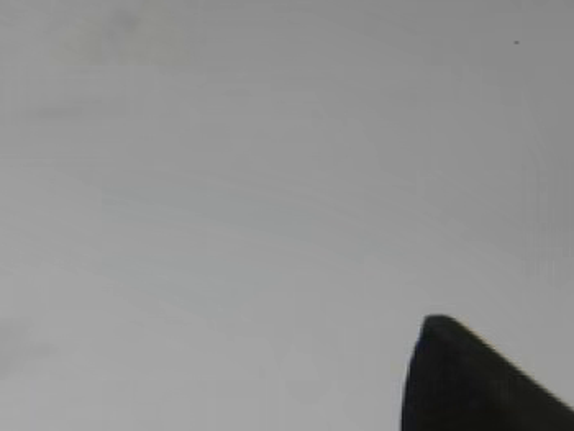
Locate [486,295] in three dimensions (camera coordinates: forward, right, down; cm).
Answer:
(38.0, 9.1, 3.7)

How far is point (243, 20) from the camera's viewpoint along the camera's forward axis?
1.577ft

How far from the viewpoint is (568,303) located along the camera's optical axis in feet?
1.25

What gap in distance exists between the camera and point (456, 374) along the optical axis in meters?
0.10

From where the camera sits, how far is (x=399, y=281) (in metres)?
0.38

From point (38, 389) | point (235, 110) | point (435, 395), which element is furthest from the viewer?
point (235, 110)

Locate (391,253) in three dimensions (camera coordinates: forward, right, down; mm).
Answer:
(388, 49, 18)

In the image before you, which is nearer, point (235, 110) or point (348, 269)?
point (348, 269)

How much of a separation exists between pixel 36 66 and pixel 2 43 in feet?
0.10

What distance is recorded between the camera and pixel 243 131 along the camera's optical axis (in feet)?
1.40

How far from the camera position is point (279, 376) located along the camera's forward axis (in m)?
0.34

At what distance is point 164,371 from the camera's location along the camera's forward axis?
13.27 inches

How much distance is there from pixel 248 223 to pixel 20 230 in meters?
0.11

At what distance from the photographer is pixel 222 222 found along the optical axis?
0.39 meters

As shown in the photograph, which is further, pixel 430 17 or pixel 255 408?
pixel 430 17

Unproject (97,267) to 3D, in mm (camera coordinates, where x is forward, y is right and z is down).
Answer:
(364, -87, 24)

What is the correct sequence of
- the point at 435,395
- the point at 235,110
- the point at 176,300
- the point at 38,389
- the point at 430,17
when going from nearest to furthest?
the point at 435,395, the point at 38,389, the point at 176,300, the point at 235,110, the point at 430,17

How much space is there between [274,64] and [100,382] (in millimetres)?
215

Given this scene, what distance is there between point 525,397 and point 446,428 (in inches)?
0.52

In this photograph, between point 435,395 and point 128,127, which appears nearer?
point 435,395

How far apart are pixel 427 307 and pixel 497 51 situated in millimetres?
187

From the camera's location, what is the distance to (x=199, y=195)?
1.300 feet

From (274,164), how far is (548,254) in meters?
0.14
